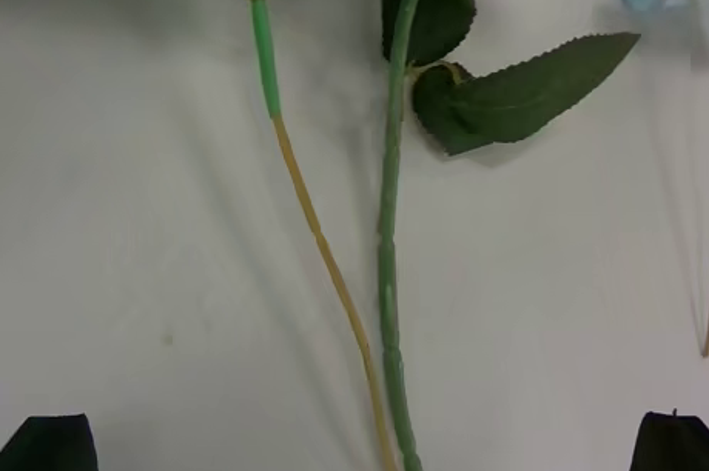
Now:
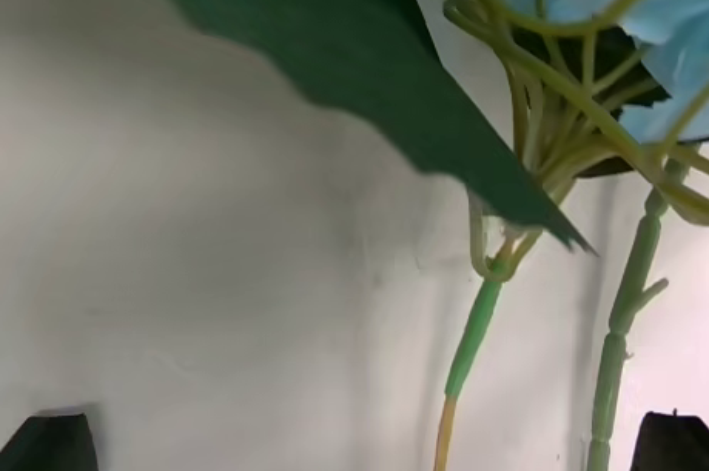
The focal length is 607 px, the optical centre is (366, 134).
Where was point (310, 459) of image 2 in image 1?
[161, 443]
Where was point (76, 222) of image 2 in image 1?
out of view
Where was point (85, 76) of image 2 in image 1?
out of view
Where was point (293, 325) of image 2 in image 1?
[133, 316]
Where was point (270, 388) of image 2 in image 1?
[117, 374]
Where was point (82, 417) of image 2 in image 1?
on the gripper
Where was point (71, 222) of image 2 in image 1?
out of view
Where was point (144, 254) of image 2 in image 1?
out of view
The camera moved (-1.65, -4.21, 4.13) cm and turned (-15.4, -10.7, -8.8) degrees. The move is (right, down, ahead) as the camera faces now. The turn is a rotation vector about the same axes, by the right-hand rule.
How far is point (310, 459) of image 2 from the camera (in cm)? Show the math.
In image 1: (161, 443)
Lens distortion: small
With the camera's turn undone = (161, 443) rotated by (15.4, 10.7, 8.8) degrees = (266, 228)
Parallax in y = 228 - 459 = -231 px
Pixels from centre = 228 - 134 = 94 px
Depth = (focal length · move down - pixels from centre · move ahead) / parallax = (607 · (-4.21) - 94 · 4.13) / (-231) = (-2555.47 - 388.22) / (-231) = -2943.69 / (-231) = 12.7 cm
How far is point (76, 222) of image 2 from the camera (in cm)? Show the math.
In image 1: out of view, so can't triangulate
Depth ≈ 9.7 cm
